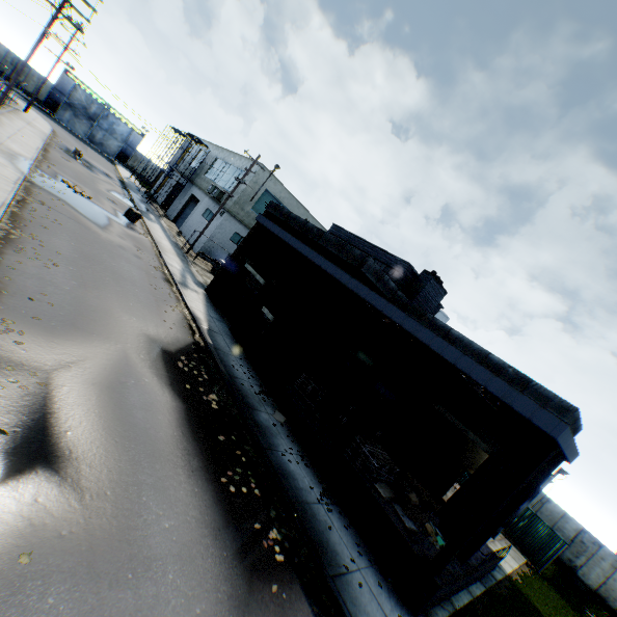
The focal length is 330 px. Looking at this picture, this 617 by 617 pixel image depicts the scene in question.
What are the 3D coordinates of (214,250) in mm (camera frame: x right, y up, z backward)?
(-8741, 5305, -30892)

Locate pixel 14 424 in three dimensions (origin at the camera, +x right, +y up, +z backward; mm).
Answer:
(-5073, -2000, -5621)

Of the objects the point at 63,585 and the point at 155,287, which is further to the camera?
the point at 155,287

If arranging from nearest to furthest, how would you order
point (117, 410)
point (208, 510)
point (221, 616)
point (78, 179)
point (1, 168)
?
point (221, 616) → point (208, 510) → point (117, 410) → point (1, 168) → point (78, 179)

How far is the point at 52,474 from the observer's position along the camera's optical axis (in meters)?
5.35

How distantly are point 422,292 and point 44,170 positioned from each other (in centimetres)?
2346

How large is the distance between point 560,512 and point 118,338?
106 feet

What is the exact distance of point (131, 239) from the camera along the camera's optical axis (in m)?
20.7

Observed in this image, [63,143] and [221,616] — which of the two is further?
[63,143]

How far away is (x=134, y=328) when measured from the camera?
11363 mm

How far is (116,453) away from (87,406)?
4.29 ft

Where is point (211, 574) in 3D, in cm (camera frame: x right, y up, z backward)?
(-172, -471, -573)

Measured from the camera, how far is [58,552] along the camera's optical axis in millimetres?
4506

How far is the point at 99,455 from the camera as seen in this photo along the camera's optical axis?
6.24 metres

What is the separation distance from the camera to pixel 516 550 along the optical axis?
20183 mm

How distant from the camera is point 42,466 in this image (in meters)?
5.33

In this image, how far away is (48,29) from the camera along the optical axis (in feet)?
55.8

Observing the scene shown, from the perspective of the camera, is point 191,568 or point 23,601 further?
point 191,568

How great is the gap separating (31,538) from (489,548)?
15899mm

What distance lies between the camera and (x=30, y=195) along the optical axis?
50.1ft

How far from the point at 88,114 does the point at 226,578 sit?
202 ft

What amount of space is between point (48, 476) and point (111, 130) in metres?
59.7

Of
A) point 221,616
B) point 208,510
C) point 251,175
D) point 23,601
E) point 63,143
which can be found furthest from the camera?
point 63,143
